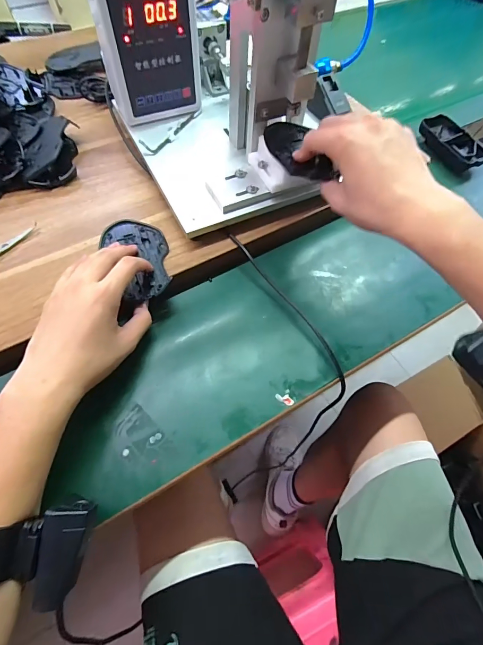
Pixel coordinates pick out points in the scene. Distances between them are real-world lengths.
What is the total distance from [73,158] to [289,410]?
1.434 feet

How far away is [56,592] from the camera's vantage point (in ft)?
0.82

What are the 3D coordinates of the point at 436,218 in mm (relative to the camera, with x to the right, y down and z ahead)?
(151, -80, 267)

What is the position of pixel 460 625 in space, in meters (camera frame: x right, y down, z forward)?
(0.239, 0.330, 0.376)

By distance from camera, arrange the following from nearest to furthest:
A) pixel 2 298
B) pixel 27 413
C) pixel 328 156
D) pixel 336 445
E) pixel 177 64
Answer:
1. pixel 27 413
2. pixel 328 156
3. pixel 2 298
4. pixel 177 64
5. pixel 336 445

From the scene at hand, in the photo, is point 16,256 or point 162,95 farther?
point 162,95

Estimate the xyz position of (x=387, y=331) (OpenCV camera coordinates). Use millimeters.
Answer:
(170, 11, 400)

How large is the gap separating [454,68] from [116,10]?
128.4 centimetres

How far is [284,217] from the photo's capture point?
422 millimetres

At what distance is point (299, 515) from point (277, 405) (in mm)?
687

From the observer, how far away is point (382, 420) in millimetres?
542

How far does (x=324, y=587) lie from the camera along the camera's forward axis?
542mm

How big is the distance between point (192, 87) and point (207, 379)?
1.266 ft

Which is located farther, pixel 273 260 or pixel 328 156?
pixel 273 260

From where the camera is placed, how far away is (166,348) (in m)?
0.36

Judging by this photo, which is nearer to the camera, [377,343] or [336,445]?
[377,343]

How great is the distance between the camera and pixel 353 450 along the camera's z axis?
54.2 centimetres

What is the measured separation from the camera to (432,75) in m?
1.19

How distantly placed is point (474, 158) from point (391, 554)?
0.56m

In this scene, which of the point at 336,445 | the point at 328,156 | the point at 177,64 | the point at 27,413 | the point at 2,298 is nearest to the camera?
the point at 27,413

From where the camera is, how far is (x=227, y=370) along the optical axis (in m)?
0.36

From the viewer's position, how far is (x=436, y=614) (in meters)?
0.39

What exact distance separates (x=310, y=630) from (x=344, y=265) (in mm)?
513
